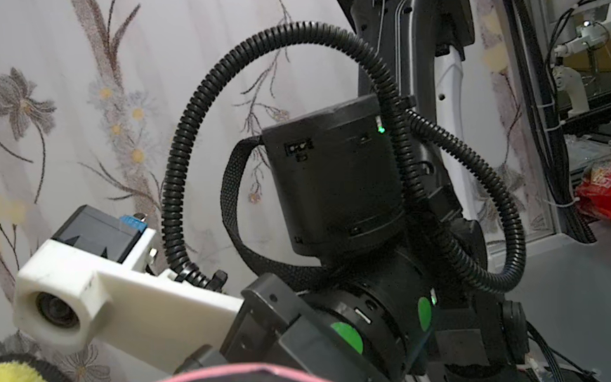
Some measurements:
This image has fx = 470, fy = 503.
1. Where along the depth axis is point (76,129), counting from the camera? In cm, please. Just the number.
68.5
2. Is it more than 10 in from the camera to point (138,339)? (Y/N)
N
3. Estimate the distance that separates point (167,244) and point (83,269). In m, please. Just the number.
0.047
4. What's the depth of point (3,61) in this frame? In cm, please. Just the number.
64.9
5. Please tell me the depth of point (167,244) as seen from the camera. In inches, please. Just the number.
8.2
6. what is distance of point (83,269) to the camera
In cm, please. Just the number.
16.7
